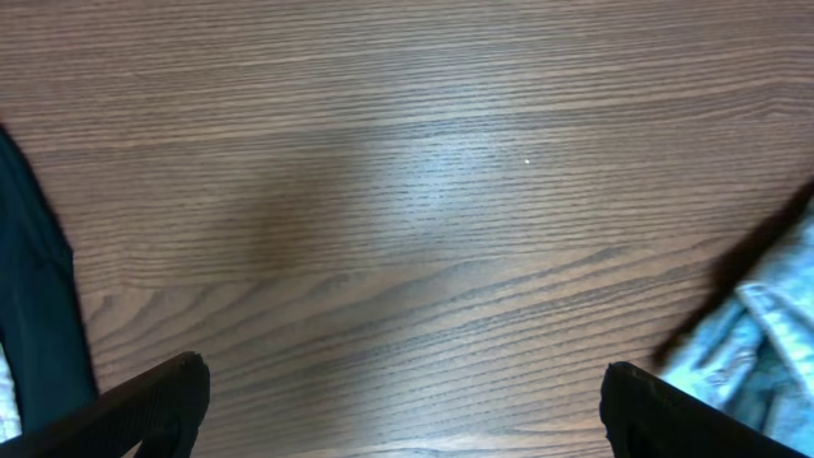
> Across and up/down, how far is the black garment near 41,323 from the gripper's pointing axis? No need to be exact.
Left 22 cm, down 9 cm
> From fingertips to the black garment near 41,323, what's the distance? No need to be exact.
Approximately 27 cm
